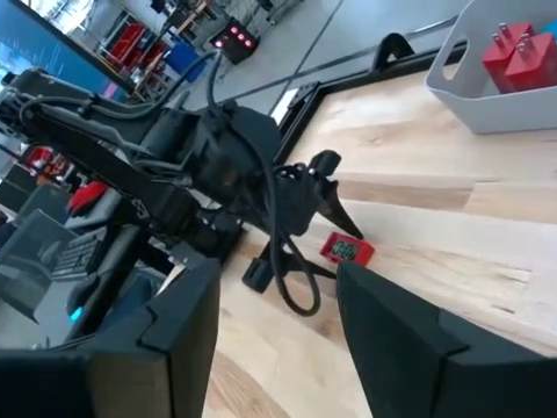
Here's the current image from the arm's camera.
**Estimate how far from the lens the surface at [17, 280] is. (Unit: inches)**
66.7 in.

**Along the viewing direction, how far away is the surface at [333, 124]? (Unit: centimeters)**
67.6 cm.

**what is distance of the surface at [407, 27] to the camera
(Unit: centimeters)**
267.3 cm.

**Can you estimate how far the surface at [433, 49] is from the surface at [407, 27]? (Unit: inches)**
95.8 in.

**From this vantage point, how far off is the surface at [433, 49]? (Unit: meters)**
0.563 m.

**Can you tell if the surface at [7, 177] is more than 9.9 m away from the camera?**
Nope.

